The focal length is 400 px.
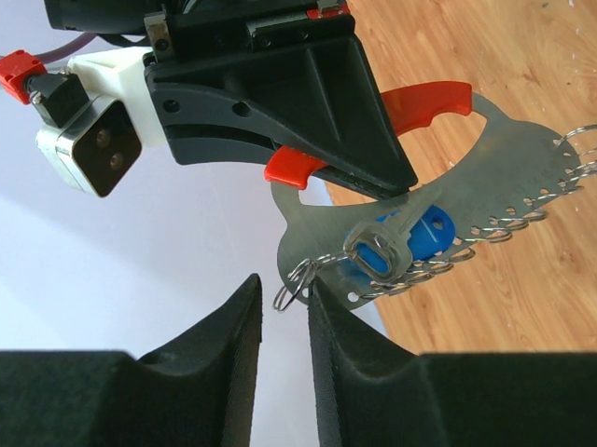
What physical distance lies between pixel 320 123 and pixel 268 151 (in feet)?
0.102

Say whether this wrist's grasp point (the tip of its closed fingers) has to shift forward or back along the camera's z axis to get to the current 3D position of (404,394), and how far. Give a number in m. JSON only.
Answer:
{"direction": "back", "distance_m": 0.113}

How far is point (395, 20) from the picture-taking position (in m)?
0.587

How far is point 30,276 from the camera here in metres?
0.707

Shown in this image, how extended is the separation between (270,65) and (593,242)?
0.388m

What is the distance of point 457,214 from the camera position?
167 millimetres

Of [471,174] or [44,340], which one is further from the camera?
[44,340]

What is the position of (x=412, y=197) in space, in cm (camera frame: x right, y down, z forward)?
(4.8, -1.1, 17.0)

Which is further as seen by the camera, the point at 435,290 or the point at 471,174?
the point at 435,290

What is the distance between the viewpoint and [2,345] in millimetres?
653

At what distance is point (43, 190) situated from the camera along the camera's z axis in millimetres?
770

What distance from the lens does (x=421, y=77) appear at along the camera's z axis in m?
0.568

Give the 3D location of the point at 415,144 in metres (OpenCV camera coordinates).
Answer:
(0.175, -0.118, 0.609)

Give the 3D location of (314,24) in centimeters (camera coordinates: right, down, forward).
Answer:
(0.7, -9.0, 18.3)

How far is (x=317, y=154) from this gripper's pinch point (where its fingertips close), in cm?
5.9

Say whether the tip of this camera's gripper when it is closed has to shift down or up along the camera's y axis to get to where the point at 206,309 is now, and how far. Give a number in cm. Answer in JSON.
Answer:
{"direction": "down", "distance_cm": 14.6}

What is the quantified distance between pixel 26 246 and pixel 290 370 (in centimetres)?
54.6

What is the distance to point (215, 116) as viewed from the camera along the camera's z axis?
0.183m

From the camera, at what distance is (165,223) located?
813 mm

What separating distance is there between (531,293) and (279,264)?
439 millimetres

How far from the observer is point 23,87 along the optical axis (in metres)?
0.181

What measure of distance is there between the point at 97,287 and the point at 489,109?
2.388 ft

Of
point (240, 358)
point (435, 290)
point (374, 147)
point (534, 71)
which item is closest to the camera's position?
point (240, 358)

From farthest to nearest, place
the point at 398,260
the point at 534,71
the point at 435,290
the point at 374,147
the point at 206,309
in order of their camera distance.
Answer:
the point at 206,309
the point at 435,290
the point at 534,71
the point at 374,147
the point at 398,260

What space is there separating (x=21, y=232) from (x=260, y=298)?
2.592 feet

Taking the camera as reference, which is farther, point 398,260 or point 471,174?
point 471,174

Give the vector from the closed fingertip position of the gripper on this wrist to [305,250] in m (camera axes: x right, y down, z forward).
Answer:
(0.009, -0.010, 0.010)
